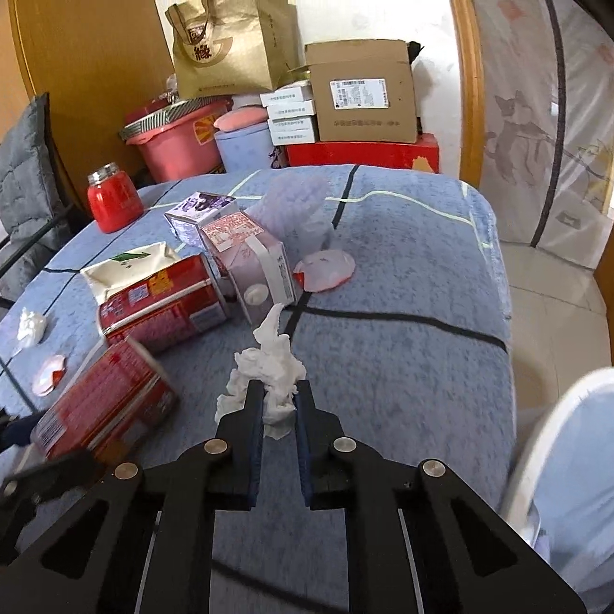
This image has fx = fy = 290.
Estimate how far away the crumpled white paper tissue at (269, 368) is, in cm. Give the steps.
Physical span ≈ 3.0 cm
Edge pixels: (234, 359), (305, 378)
Apparent span = √((305 - 234)² + (378 - 359)²) = 73 px
Distance from the camera = focal length × physical span / apparent span = 290 × 3.0 / 73 = 11.9 cm
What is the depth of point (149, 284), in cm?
17.4
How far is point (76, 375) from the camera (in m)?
0.197
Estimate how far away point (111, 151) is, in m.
0.666
